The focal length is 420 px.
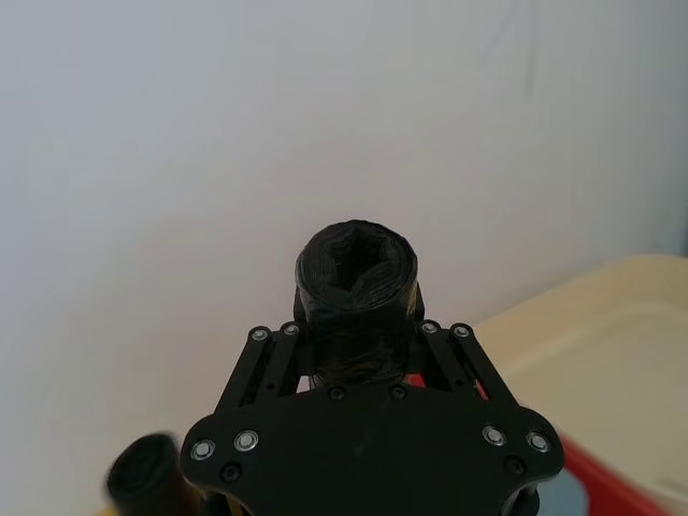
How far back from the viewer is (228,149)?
0.348m

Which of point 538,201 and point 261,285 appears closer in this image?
point 261,285

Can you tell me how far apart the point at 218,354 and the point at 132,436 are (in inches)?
3.74

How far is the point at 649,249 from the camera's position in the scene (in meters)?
0.761

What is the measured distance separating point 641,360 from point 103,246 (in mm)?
610

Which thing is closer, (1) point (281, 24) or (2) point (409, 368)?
(2) point (409, 368)

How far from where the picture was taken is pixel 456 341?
0.506 feet

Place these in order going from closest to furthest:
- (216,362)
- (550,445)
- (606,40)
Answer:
(550,445) → (216,362) → (606,40)

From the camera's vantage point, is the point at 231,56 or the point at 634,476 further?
the point at 634,476

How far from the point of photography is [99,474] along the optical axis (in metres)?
0.342

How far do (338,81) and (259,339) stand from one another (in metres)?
0.298

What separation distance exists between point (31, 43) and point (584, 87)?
0.588m

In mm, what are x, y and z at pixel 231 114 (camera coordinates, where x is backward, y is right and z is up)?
(-342, -90, 118)

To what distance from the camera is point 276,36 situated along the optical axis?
343mm

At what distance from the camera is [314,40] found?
360 millimetres

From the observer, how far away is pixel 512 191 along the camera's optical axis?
54.0cm

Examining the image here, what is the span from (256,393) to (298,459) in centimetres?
4.4

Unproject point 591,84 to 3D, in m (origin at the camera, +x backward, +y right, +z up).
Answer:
(-0.549, 0.326, 0.230)

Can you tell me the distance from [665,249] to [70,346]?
95.2 centimetres

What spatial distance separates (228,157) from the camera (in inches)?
13.78

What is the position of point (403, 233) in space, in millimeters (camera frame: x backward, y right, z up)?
(-468, 67, 28)

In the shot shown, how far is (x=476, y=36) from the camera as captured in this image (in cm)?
44.3

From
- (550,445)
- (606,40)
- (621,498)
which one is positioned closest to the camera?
(550,445)
